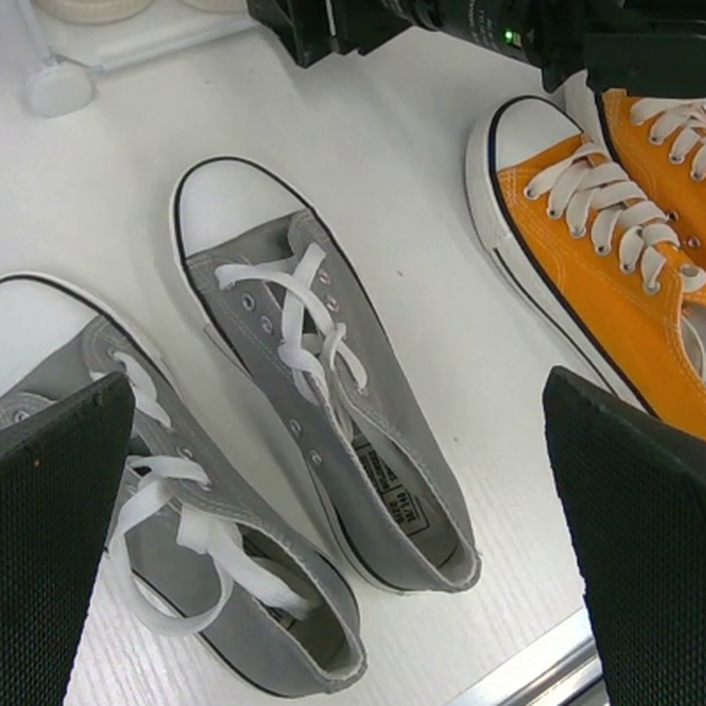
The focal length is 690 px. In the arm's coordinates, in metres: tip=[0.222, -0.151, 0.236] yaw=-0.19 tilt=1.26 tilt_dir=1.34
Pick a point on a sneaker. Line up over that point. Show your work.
Sneaker: at (242, 581)
Going straight down, the gripper lands at: (282, 493)
Error right in the image ≈ -0.018 m
Error up in the image ≈ -0.042 m
Image right, in the arm's axes = (cos(yaw), sin(yaw)) = (cos(-0.19), sin(-0.19)) = (0.982, -0.189)
Image up, in the arm's axes = (-sin(yaw), cos(yaw)) = (0.189, 0.982)
Move = error right × image right + error up × image up = -0.018 × (0.982, -0.189) + (-0.042) × (0.189, 0.982) = (-0.026, -0.038) m
New position = tip + move = (0.222, -0.151) + (-0.026, -0.038) = (0.196, -0.189) m
Distance to move = √((-0.026)² + (-0.038)²) = 0.046 m
Lined up to begin with (within 0.02 m)? 0.046 ≥ 0.02, so no
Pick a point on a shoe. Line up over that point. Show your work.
Shoe: at (281, 295)
Going straight down, the gripper lands at: (282, 493)
Error right in the image ≈ -0.006 m
Error up in the image ≈ 0.082 m
Image right, in the arm's axes = (cos(yaw), sin(yaw)) = (cos(-0.19), sin(-0.19)) = (0.982, -0.189)
Image up, in the arm's axes = (-sin(yaw), cos(yaw)) = (0.189, 0.982)
Move = error right × image right + error up × image up = -0.006 × (0.982, -0.189) + 0.082 × (0.189, 0.982) = (0.010, 0.082) m
New position = tip + move = (0.222, -0.151) + (0.010, 0.082) = (0.232, -0.069) m
Distance to move = √(0.010² + 0.082²) = 0.083 m
Lined up to begin with (within 0.02 m)? 0.083 ≥ 0.02, so no
